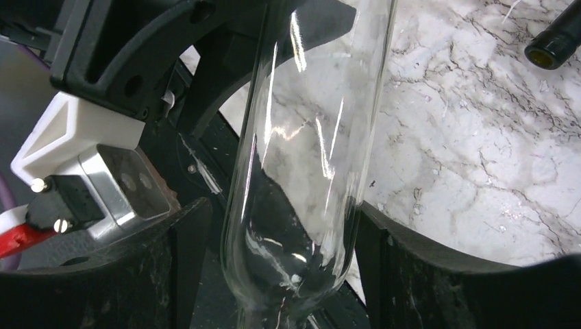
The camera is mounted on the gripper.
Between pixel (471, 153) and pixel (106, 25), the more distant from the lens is pixel (471, 153).
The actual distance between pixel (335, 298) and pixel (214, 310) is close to 16.7cm.
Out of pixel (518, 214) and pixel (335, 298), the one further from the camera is pixel (335, 298).
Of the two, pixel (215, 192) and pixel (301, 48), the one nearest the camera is pixel (301, 48).
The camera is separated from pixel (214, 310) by 39.6cm.
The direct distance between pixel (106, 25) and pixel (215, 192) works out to 31.3cm.
